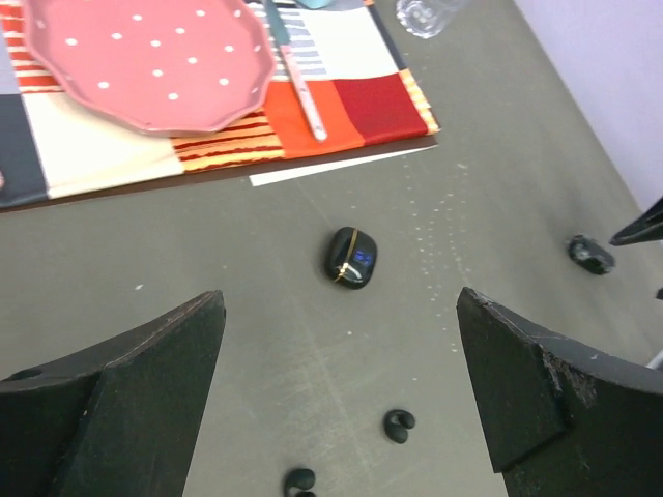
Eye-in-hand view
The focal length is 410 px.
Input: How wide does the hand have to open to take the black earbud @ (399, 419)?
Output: around 0.019 metres
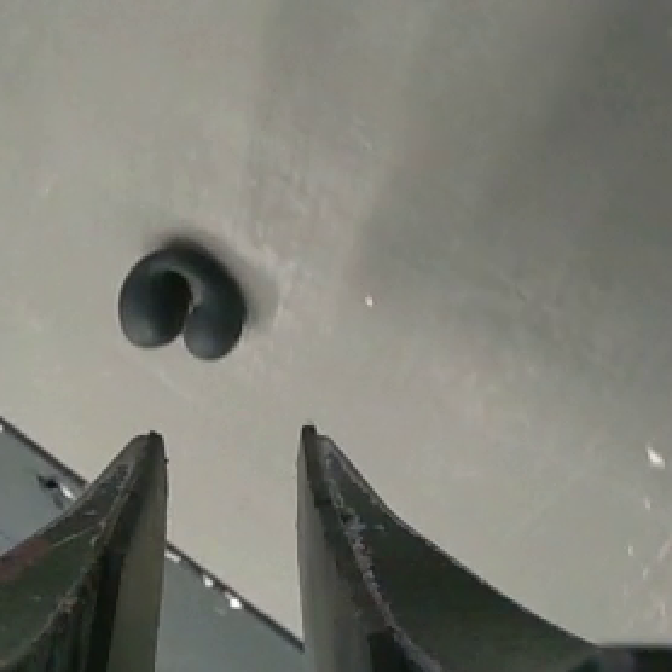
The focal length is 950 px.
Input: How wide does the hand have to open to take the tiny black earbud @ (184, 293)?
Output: around 0.026 metres
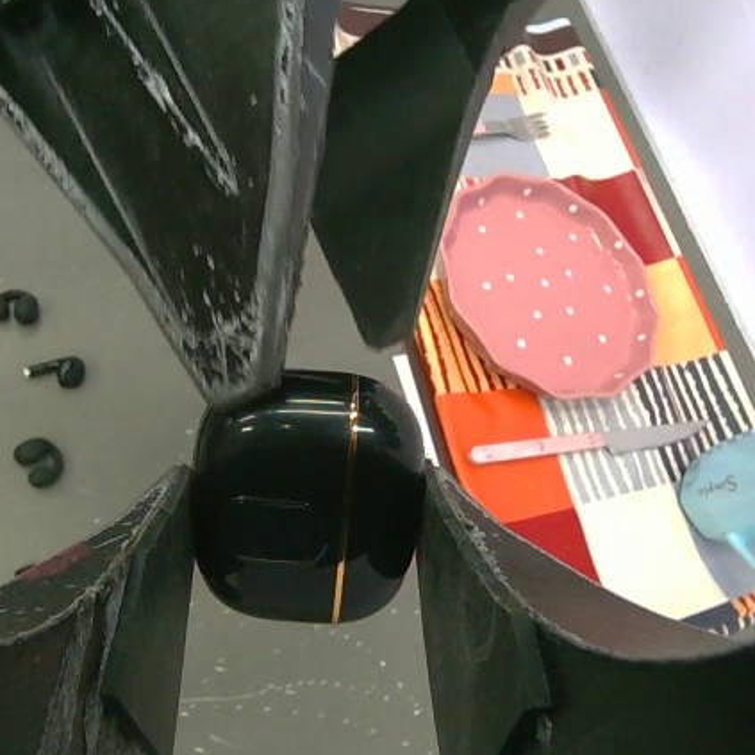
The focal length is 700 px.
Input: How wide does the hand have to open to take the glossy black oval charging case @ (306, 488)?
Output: around 0.043 metres
